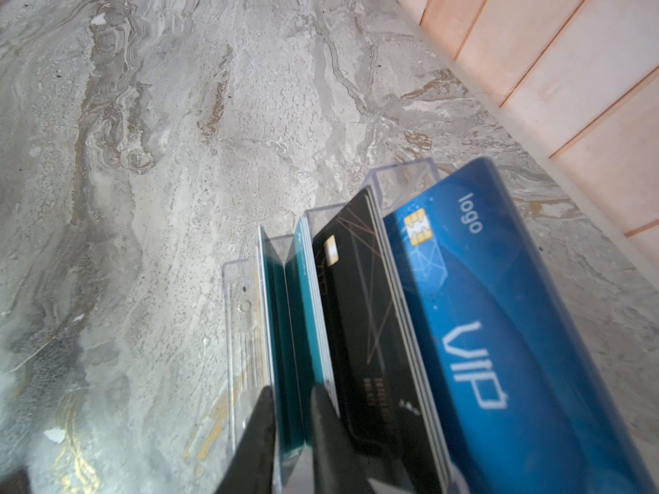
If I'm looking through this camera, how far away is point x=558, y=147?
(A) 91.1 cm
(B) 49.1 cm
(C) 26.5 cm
C
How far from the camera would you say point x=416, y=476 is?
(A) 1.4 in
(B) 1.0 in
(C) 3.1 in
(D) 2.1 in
C
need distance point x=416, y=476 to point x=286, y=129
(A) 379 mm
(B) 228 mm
B
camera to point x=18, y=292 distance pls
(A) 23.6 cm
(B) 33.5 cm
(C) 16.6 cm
C
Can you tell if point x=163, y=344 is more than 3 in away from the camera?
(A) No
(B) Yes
B
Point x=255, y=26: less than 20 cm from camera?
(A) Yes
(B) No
B
